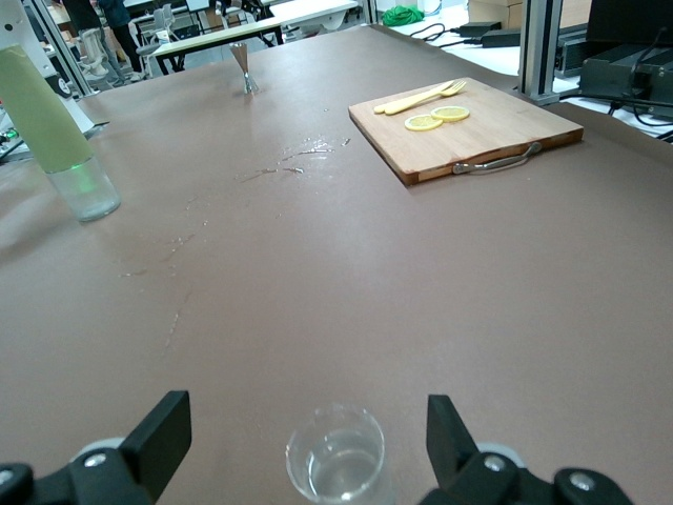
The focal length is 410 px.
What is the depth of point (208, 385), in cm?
31.6
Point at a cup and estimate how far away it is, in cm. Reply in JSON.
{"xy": [334, 455], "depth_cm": 25.2}
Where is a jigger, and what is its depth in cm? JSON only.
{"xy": [239, 49], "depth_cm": 103.6}
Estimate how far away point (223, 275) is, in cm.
43.4
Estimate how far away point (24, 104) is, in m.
0.521
